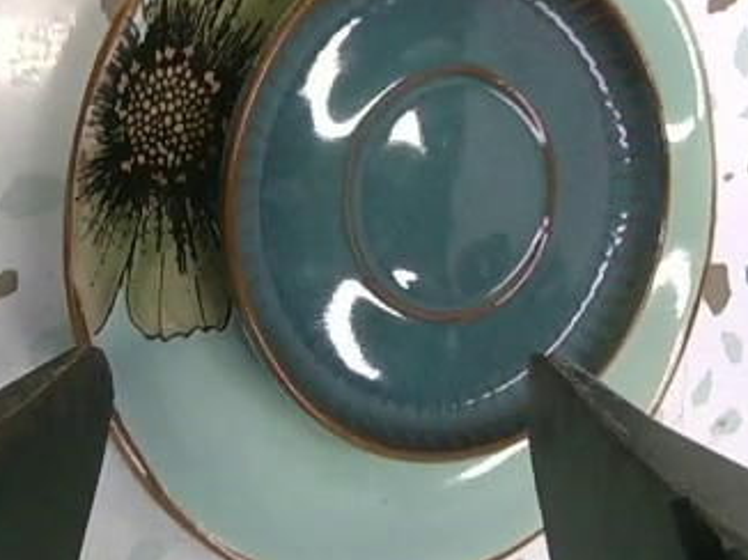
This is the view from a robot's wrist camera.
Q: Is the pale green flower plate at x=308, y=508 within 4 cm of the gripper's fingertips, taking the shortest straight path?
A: No
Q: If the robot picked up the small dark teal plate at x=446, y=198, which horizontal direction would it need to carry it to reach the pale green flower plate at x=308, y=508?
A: left
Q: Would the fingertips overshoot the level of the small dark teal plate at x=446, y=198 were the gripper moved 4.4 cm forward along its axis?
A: No
